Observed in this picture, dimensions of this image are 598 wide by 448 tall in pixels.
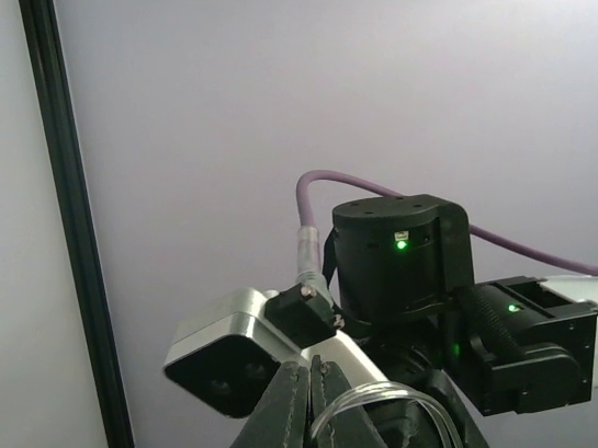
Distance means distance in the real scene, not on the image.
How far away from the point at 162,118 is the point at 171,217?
0.141m

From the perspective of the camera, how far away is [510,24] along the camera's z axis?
57.2 centimetres

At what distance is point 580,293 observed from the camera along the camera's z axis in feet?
0.844

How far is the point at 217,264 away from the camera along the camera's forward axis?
2.137ft

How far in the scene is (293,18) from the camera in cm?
57.9

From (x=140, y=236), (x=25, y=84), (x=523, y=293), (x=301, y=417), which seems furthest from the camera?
(x=140, y=236)

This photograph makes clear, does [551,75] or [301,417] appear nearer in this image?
[301,417]

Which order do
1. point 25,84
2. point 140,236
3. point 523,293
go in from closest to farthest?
point 523,293, point 25,84, point 140,236

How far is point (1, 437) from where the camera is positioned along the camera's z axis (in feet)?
1.557

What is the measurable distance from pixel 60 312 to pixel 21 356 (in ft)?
0.302

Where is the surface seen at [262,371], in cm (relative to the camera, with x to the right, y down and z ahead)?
(-1.3, 5.2, 15.1)

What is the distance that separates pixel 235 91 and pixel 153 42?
0.127 m

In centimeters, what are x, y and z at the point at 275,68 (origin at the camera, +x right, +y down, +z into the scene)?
(-3.1, -21.2, 59.2)

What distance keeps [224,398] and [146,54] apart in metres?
0.555

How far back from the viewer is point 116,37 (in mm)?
591

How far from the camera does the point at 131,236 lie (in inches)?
25.45

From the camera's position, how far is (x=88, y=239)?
24.73 inches

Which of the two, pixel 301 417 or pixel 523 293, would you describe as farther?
pixel 523 293

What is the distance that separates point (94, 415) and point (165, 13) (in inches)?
23.86

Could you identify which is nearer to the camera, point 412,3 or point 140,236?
point 412,3

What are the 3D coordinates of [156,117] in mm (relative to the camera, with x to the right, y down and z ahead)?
(-200, -149, 611)

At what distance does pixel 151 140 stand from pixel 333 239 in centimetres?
44.3

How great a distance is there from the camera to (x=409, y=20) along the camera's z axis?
0.575m
